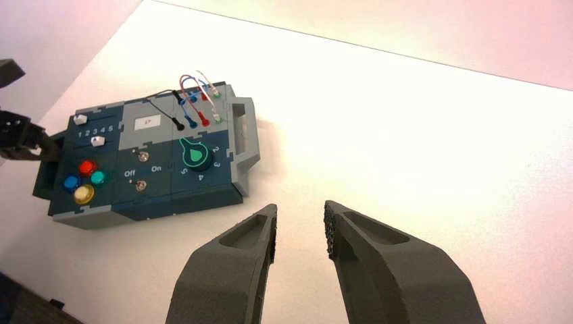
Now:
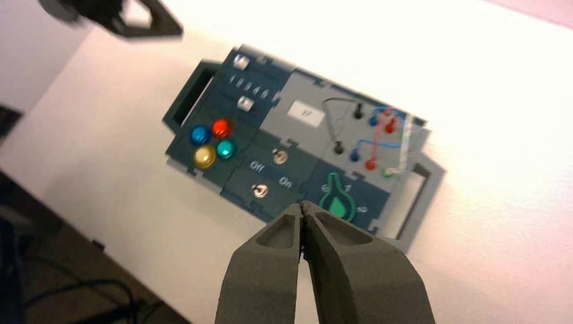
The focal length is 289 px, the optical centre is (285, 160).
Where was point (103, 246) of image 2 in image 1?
[62, 304]
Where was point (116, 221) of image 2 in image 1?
[76, 275]
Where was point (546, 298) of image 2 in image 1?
[476, 278]
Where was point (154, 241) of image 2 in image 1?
[116, 289]
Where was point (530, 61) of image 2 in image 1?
[426, 89]
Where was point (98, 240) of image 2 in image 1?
[57, 299]
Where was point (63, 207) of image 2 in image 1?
[18, 270]
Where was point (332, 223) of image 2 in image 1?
on the gripper
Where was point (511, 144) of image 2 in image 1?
[425, 153]
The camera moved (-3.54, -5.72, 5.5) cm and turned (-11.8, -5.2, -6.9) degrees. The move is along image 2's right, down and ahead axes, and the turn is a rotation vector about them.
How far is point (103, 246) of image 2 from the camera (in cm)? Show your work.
In image 1: (62, 304)
Lens distortion: small
Corrected for the turn = (62, 304) rotated by (11.8, 5.2, 6.9) degrees = (103, 207)
Disparity in y = 207 - 246 = -39 px
Pixels from centre = 207 - 160 = 47 px
Depth = (focal length * move down - pixels from centre * move ahead) / disparity = (289 * (-5.72) - 47 * 5.5) / (-39) = (-1653.08 - 258.5) / (-39) = -1911.58 / (-39) = 49.0 cm
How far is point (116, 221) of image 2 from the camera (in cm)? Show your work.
In image 1: (76, 275)
Lens distortion: small
Corrected for the turn = (76, 275) rotated by (11.8, 5.2, 6.9) degrees = (115, 185)
Disparity in y = 185 - 221 = -36 px
Pixels from centre = 185 - 160 = 25 px
Depth = (focal length * move down - pixels from centre * move ahead) / disparity = (289 * (-5.72) - 25 * 5.5) / (-36) = (-1653.08 - 137.5) / (-36) = -1790.58 / (-36) = 49.7 cm
